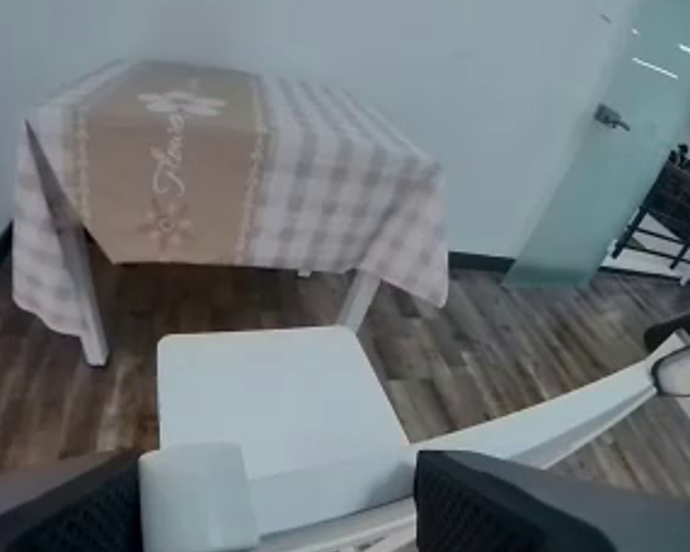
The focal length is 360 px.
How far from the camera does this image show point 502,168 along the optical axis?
63.89 inches

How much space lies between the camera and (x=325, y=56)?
1123 mm

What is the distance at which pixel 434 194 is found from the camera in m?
0.762

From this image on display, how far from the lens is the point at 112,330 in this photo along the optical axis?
1.014m

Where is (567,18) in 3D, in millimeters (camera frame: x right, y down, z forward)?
(951, -1049, 1245)

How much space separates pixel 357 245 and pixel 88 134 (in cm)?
58.0

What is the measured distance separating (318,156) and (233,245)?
24.8 cm

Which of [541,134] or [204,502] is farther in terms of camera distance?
[541,134]

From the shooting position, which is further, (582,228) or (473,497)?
(582,228)

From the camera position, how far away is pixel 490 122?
4.793 ft

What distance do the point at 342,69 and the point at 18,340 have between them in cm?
138.9

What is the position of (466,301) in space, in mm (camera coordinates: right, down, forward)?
(588, 123, 1765)

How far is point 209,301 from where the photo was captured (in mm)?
1253

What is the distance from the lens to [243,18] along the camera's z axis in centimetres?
97.1

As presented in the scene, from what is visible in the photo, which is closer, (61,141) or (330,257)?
(61,141)

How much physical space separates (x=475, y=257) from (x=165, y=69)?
1.689 metres

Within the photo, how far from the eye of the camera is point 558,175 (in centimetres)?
169.2

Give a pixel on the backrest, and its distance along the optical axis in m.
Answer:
(199, 502), 0.070 m
